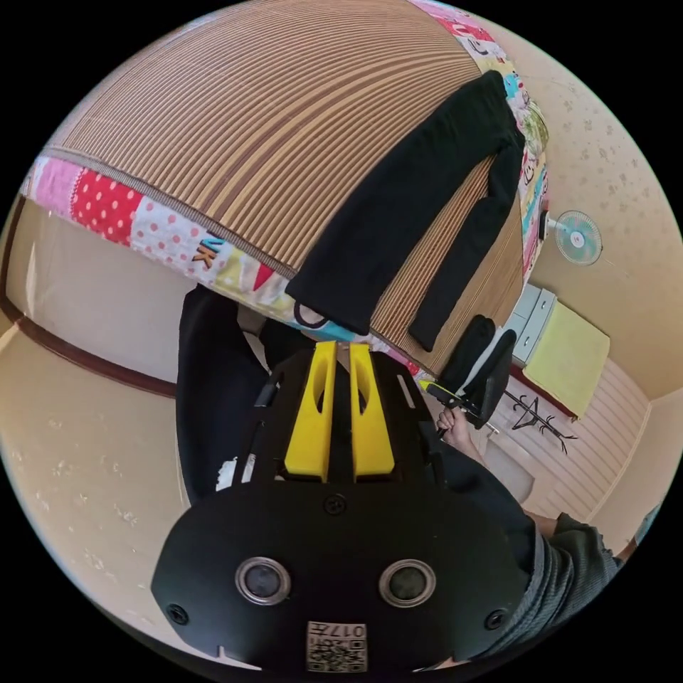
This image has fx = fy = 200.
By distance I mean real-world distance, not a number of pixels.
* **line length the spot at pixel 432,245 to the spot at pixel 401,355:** 9.5 inches.
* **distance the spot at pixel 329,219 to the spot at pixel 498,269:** 25.1 inches.
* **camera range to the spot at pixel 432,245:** 12.6 inches.
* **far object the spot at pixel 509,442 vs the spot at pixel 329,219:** The spot at pixel 509,442.
